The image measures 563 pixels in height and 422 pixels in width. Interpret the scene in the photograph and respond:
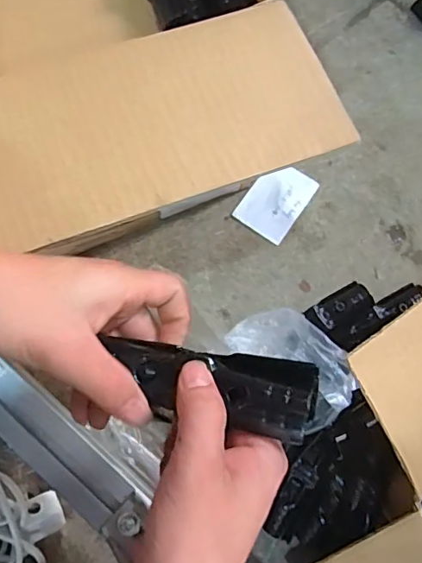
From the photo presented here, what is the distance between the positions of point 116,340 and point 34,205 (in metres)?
0.100

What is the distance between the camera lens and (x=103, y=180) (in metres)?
0.328

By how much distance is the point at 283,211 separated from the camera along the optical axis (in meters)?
0.621

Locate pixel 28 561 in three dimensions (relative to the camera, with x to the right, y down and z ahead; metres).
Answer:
(-0.172, 0.262, 0.518)

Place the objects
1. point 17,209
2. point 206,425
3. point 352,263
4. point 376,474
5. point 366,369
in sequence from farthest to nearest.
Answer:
point 352,263, point 376,474, point 366,369, point 17,209, point 206,425

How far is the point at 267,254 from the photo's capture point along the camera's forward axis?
0.615m

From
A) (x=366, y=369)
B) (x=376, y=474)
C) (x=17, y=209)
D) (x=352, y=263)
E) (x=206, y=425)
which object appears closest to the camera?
(x=206, y=425)

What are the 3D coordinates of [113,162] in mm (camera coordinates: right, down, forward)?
(-63, -77, 331)

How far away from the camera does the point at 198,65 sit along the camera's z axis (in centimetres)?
35.6

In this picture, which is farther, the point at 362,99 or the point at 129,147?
the point at 362,99

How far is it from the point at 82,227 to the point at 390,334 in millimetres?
233

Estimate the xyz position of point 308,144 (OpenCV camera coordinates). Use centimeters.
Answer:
(6.5, -9.2, 33.8)

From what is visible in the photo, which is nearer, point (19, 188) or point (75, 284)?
point (75, 284)

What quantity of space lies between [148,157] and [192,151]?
0.094ft

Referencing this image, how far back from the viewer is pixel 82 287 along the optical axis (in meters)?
0.278

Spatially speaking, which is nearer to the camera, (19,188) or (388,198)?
(19,188)

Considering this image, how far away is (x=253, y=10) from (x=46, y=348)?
0.287 m

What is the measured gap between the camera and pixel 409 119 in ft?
2.124

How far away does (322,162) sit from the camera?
0.637 meters

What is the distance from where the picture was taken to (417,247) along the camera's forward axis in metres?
0.613

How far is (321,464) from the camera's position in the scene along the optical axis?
0.516 m

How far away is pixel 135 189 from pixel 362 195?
1.249 feet

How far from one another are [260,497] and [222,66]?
0.901ft
